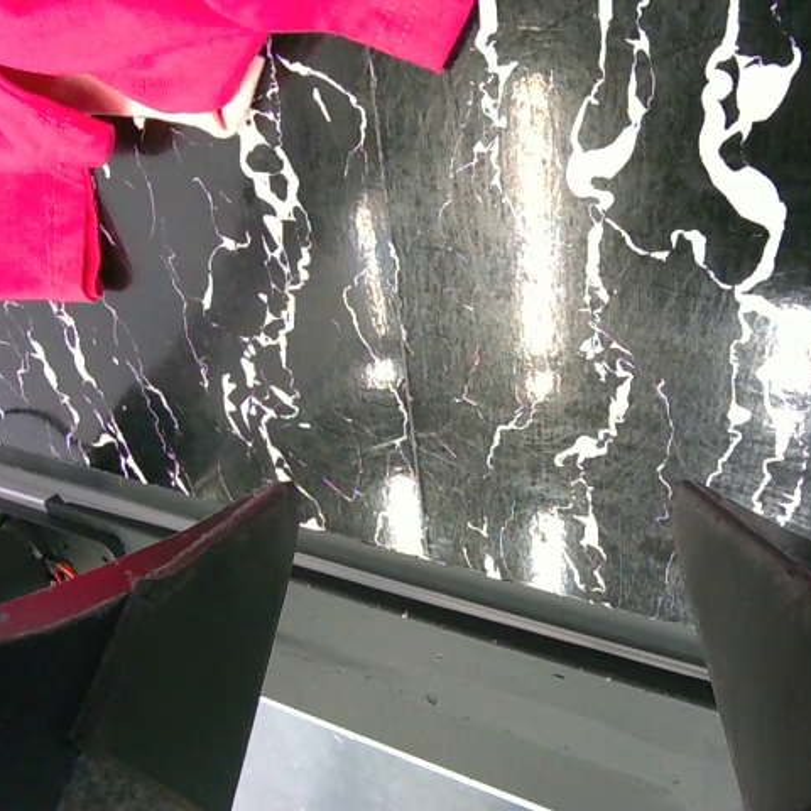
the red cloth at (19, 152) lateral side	left
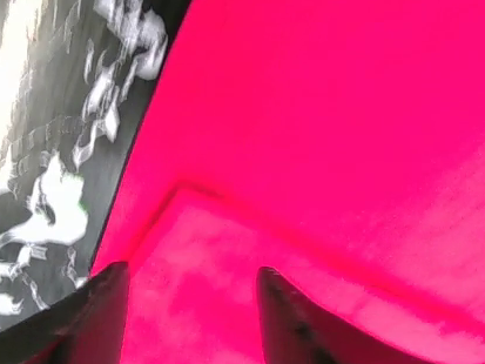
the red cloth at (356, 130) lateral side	right
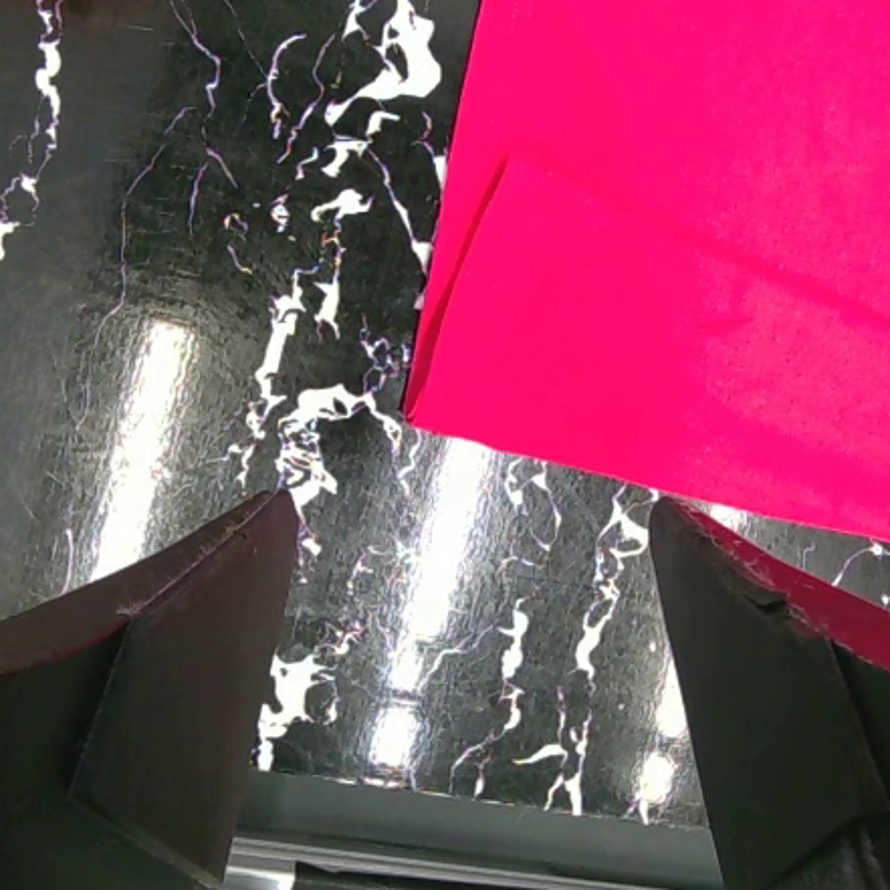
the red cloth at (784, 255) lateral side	right
